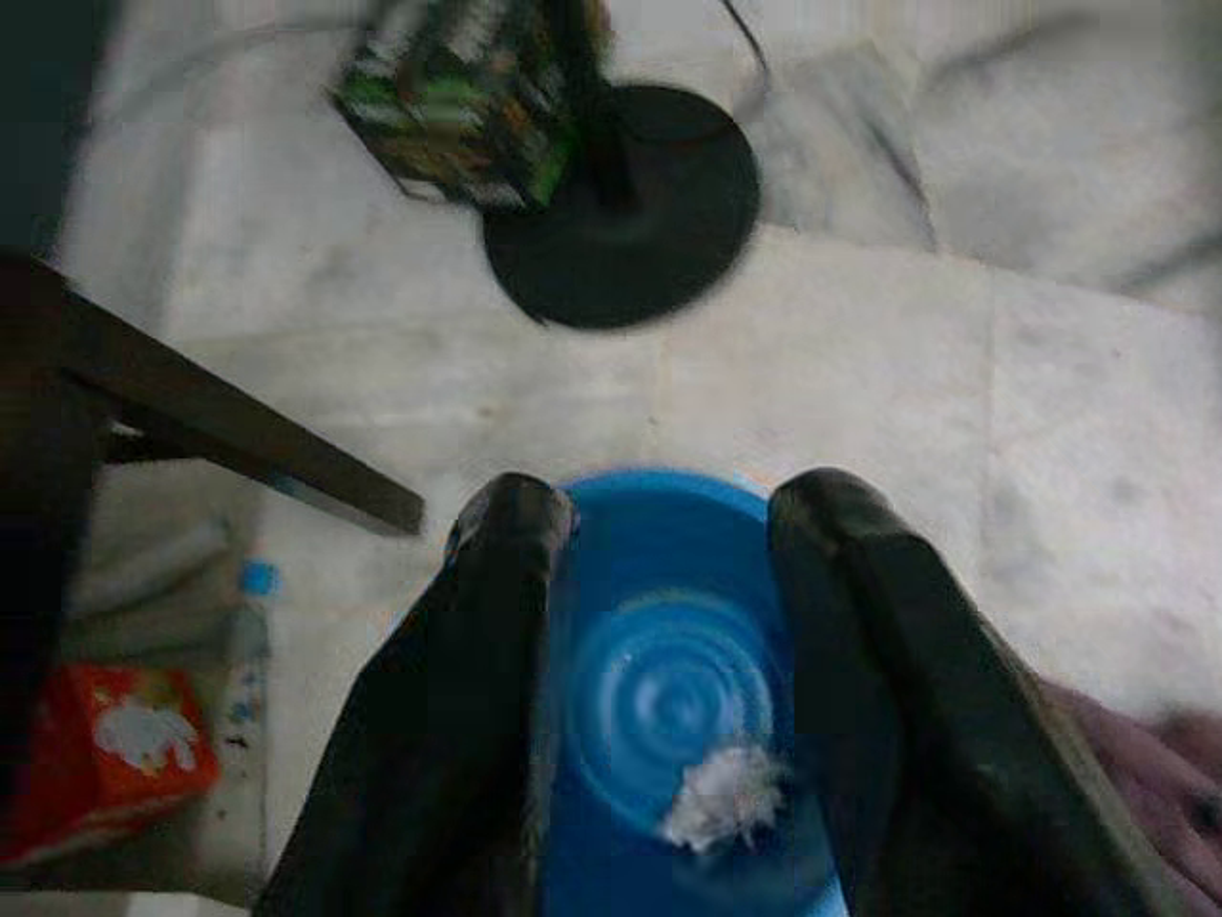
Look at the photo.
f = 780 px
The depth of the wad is 21.7 in.
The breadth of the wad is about 2.9 in.
